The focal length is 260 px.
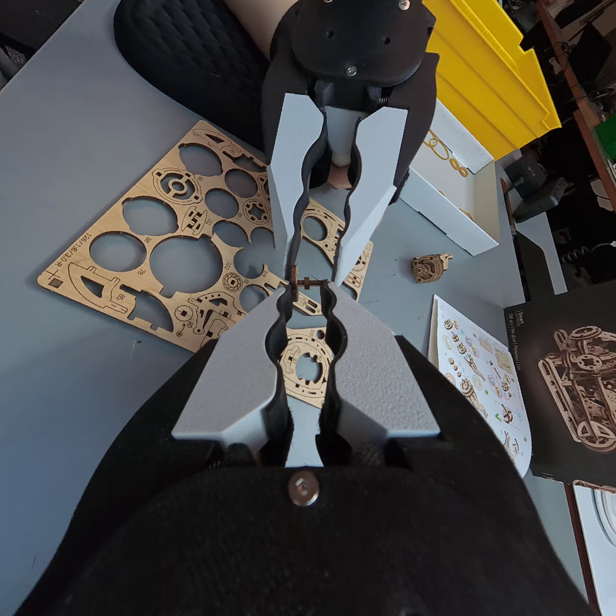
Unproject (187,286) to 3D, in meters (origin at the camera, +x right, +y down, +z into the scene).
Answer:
(-0.077, -0.014, 0.166)

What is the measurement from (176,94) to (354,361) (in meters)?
0.242

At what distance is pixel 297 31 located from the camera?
140mm

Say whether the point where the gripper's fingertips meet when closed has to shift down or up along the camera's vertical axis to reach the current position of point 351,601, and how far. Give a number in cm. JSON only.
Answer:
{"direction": "down", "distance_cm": 5.6}

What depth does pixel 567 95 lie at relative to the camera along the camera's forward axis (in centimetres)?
161.7

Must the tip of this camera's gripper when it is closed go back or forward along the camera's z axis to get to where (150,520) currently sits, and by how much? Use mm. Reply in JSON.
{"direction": "back", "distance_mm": 107}

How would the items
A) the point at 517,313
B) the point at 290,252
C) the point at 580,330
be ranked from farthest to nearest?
the point at 517,313
the point at 580,330
the point at 290,252

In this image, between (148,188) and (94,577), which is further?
(148,188)

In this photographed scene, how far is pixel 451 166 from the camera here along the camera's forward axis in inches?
15.91

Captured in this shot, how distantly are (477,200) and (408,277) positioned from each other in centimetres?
23.7

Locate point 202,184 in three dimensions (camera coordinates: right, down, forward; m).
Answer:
(-0.076, -0.089, 0.187)

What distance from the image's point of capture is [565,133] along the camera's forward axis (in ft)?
5.792

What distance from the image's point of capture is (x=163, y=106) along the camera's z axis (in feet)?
0.637

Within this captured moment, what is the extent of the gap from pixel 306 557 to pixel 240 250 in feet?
0.549

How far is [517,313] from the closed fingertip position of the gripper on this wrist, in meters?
0.336

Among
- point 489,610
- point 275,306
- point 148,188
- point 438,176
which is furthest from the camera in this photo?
point 438,176

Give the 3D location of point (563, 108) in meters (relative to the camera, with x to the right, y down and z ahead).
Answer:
(1.630, -1.275, 1.650)

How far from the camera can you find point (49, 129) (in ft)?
0.506

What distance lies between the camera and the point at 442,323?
10.86 inches

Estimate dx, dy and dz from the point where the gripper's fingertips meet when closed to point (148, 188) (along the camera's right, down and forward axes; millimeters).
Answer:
(-102, -64, 14)

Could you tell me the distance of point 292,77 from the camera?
14.4 centimetres

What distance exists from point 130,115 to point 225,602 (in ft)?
0.830

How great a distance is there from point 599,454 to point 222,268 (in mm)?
371

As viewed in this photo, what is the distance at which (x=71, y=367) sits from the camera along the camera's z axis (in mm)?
130

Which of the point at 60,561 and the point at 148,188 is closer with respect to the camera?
the point at 60,561

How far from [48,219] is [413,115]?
0.206 meters

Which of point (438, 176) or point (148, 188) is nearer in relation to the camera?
point (148, 188)
